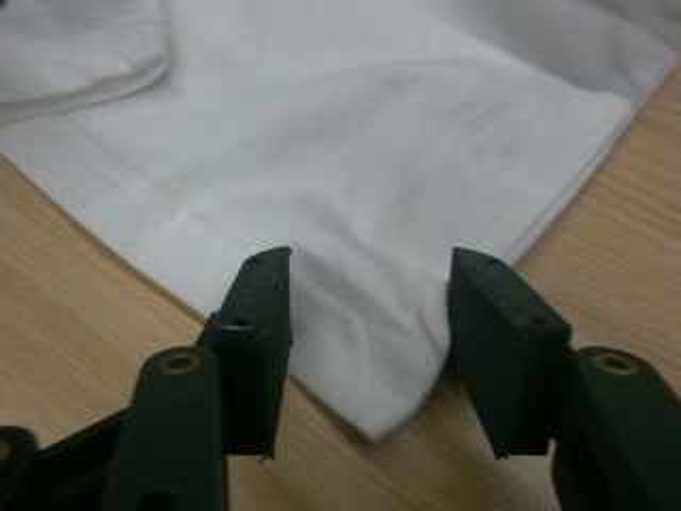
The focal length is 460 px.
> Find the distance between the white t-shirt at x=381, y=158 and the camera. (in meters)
Roughly 0.112 meters
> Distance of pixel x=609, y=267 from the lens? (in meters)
Roughly 0.116 meters
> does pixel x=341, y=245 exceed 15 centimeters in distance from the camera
No
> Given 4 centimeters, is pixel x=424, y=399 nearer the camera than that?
No
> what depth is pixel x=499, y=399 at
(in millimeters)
Roughly 71 millimeters
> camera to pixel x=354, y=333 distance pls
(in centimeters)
Roughly 9.3 centimeters
